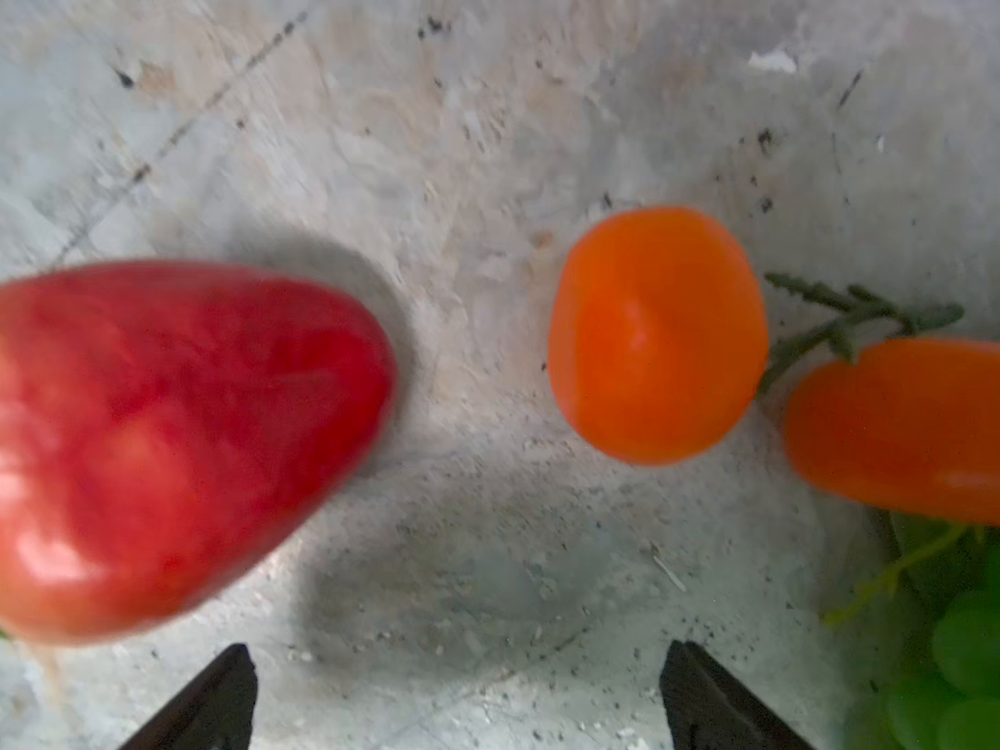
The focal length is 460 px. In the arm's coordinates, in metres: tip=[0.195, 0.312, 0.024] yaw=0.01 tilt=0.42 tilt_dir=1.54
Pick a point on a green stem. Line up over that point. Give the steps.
Green stem: at (885, 584)
Going straight down, the gripper lands at: (451, 622)
Offset right in the picture ≈ 0.104 m
Offset up in the picture ≈ 0.009 m
Picture right, in the arm's axes = (cos(yaw), sin(yaw)) = (cos(0.01), sin(0.01)) = (1.000, 0.010)
Picture up, in the arm's axes = (-sin(yaw), cos(yaw)) = (-0.010, 1.000)
Move = offset right · picture right + offset up · picture up = 0.104 · (1.000, 0.010) + 0.009 · (-0.010, 1.000) = (0.104, 0.010) m
New position = tip + move = (0.195, 0.312) + (0.104, 0.010) = (0.299, 0.322) m
Distance to move = √(0.104² + 0.010²) = 0.104 m
Lined up already (within 0.02 m)? 0.104 ≥ 0.02, so no
